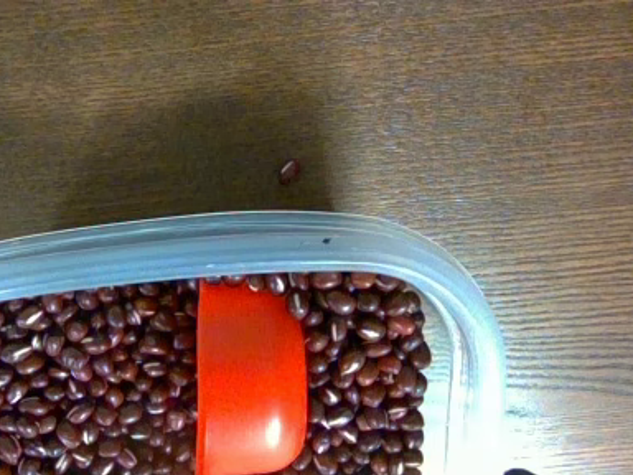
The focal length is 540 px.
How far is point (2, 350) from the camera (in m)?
0.14
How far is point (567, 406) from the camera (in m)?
0.22
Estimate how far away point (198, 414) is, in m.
0.14
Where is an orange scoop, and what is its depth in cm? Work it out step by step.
Location: (251, 337)
Endpoints: (198, 437), (302, 441)
Apparent size = √((302 - 198)² + (441 - 437)²) = 104 px
Physical size ≈ 2.8 cm
Depth = focal length × physical size / apparent size = 540 × 2.8 / 104 = 14.5 cm
